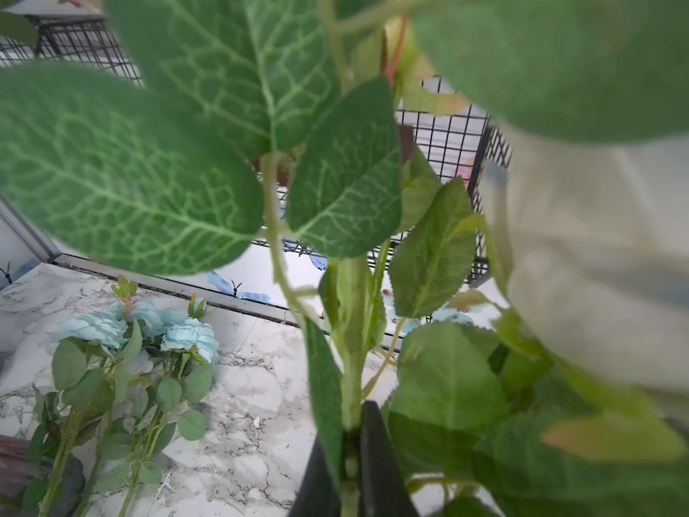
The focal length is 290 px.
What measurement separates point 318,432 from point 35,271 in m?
0.815

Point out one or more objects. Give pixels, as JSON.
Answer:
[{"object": "thick green stem", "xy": [352, 358]}]

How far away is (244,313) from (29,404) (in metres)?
0.303

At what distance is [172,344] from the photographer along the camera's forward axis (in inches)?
15.50

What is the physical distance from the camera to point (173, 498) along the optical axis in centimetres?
33.0

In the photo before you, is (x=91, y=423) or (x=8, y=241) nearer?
(x=91, y=423)

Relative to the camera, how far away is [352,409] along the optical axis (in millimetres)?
82

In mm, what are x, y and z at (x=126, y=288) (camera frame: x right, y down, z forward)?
(-314, 41, 415)

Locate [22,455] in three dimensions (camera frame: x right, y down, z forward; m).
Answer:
(-0.311, 0.177, 0.278)

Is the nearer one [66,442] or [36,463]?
[36,463]

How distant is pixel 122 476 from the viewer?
33.5cm

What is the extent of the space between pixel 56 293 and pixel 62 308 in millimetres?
51

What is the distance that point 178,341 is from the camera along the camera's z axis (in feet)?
1.301

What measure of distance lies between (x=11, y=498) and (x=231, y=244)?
0.397m

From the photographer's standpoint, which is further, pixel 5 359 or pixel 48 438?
pixel 5 359

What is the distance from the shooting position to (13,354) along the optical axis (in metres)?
0.456

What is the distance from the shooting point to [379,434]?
0.079m

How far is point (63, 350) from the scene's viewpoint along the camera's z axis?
32.6 centimetres
